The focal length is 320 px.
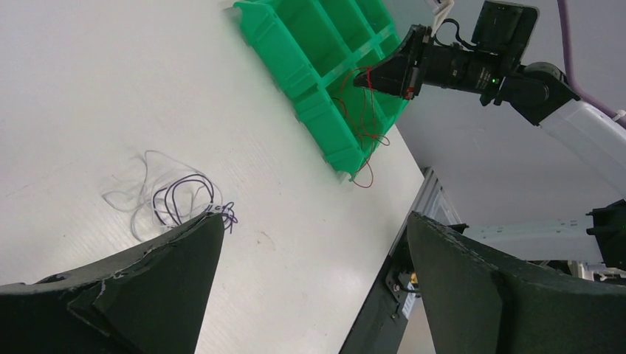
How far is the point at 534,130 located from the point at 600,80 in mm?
146

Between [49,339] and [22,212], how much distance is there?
0.325 m

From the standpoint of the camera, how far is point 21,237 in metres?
0.287

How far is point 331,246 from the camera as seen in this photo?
1.828 ft

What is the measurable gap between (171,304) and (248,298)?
0.355 metres

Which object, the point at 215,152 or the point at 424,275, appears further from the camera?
the point at 215,152

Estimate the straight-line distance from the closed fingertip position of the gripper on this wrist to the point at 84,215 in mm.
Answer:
293

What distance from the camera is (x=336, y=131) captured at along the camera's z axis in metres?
0.540

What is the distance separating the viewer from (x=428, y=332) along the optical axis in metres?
0.714

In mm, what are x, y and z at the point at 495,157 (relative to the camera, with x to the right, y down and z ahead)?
(446, -57, 799)

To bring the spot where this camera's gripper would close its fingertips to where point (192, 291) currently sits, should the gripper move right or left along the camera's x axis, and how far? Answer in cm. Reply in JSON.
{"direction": "left", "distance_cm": 4.3}

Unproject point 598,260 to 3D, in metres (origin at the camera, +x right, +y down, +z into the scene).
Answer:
(0.385, 0.111, 0.434)

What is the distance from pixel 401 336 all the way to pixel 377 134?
40.9cm

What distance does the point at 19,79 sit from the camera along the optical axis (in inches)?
12.22

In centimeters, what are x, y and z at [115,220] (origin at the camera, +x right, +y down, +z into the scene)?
(-21.7, 4.4, 34.0)

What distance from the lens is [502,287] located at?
0.239 feet

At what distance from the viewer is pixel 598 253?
0.434m

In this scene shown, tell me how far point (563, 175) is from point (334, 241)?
23.22 inches

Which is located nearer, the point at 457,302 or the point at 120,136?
the point at 457,302

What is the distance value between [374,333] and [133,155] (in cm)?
49.5

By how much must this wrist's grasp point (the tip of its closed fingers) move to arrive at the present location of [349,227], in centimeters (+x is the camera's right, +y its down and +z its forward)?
(6.0, 7.0, 45.2)

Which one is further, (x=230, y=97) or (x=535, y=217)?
(x=535, y=217)

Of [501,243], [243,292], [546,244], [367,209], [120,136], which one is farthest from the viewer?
[367,209]

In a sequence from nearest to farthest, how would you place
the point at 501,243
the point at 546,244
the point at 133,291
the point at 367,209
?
the point at 133,291 → the point at 546,244 → the point at 501,243 → the point at 367,209

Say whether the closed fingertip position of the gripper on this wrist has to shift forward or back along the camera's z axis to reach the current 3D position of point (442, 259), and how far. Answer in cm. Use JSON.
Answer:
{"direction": "back", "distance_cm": 4.1}

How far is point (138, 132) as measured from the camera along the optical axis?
37.7 centimetres

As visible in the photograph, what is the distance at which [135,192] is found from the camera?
1.182 feet
